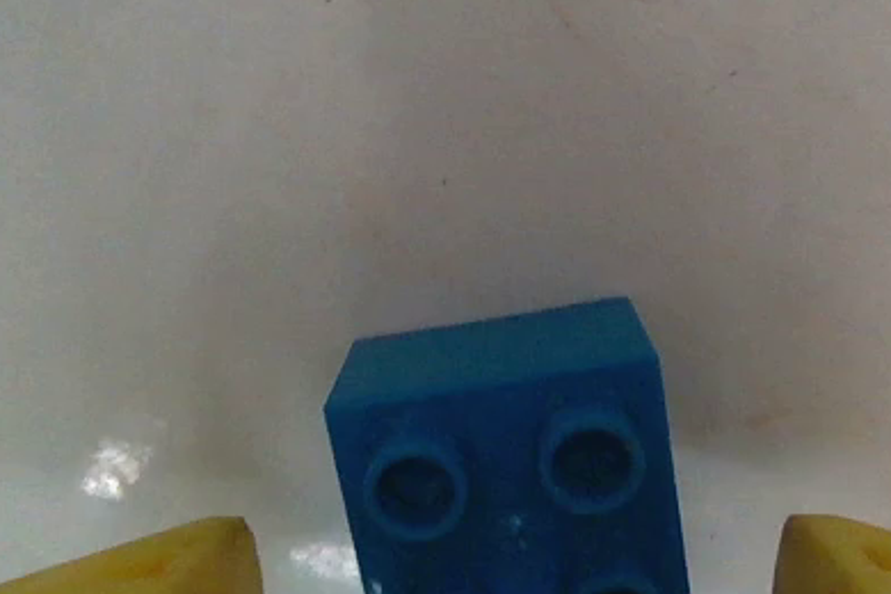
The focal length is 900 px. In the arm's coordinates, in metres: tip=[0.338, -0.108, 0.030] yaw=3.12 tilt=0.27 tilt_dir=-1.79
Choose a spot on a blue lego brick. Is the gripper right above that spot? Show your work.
Blue lego brick: at (503, 453)
Going straight down, the gripper lands at: (516, 563)
Gap right in the picture ≈ -0.001 m
Gap up in the picture ≈ 0.016 m
Picture right, in the arm's axes = (cos(yaw), sin(yaw)) = (cos(3.12), sin(3.12)) = (-1.000, 0.022)
Picture up, in the arm's axes = (-sin(yaw), cos(yaw)) = (-0.022, -1.000)
Move = gap right · picture right + gap up · picture up = -0.001 · (-1.000, 0.022) + 0.016 · (-0.022, -1.000) = (0.001, -0.016) m
Target = tip + move = (0.338, -0.108) + (0.001, -0.016) = (0.339, -0.124) m
Distance to move = √(0.001² + (-0.016)²) = 0.016 m
Lined up (within 0.02 m)? 0.016 < 0.02, so yes
